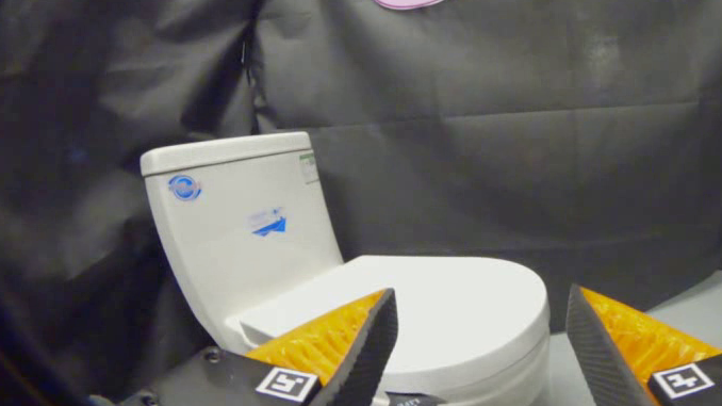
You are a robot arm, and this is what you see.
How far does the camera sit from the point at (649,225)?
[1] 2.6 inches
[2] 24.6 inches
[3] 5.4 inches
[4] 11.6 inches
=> 2
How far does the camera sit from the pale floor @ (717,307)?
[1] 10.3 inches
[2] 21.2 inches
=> 2
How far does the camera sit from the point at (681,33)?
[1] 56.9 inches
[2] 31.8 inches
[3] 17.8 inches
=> 3
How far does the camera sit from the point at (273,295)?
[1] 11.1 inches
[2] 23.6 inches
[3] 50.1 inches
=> 2
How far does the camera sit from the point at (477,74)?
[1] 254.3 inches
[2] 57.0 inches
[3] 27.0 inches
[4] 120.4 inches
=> 3
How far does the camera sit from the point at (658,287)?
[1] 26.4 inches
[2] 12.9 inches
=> 1
